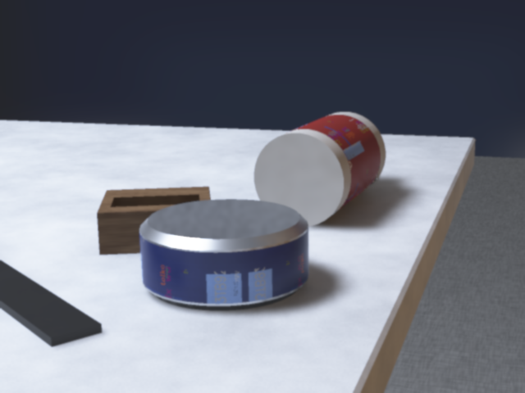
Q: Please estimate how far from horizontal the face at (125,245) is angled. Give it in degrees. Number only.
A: 90
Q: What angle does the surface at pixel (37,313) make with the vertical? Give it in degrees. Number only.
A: 90
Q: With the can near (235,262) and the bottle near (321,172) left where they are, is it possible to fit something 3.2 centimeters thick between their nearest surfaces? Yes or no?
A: yes
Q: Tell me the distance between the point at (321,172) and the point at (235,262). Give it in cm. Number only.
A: 14.8
